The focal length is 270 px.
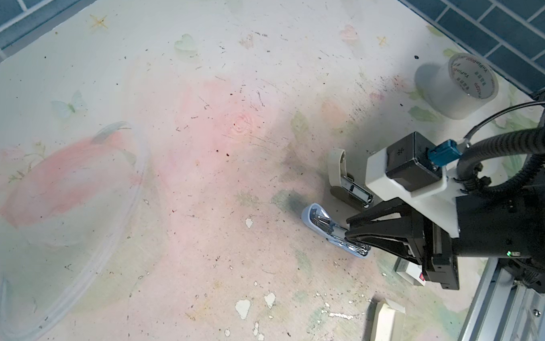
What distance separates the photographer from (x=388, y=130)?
47.7 cm

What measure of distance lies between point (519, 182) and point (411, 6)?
55.6 centimetres

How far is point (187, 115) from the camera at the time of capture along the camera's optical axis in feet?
1.29

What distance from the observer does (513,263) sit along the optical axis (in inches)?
16.85

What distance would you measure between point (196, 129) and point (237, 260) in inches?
7.20

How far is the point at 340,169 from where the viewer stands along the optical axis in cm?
38.4

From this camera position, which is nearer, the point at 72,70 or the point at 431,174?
the point at 431,174

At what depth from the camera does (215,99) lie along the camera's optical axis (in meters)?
0.42

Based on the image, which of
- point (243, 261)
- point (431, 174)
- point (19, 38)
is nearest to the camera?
point (431, 174)

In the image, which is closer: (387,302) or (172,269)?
(172,269)

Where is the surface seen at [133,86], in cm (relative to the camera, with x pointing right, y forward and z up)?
(-20.7, 39.0, 11.4)

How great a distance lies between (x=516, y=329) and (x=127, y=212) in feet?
1.79

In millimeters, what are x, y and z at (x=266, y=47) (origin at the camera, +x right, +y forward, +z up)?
(-15, 481, 191)

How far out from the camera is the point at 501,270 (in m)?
0.43

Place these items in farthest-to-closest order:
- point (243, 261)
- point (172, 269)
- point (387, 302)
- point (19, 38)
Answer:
point (19, 38) > point (387, 302) > point (243, 261) > point (172, 269)

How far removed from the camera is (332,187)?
0.40 meters

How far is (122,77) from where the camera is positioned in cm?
39.1

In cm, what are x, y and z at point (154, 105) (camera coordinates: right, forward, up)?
(-17.5, 38.6, 8.7)

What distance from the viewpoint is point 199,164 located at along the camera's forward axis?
14.52 inches

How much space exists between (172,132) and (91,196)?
131mm

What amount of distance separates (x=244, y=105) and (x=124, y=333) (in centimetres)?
32.5

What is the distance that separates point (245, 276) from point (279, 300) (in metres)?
0.05

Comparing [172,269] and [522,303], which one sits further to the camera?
[522,303]
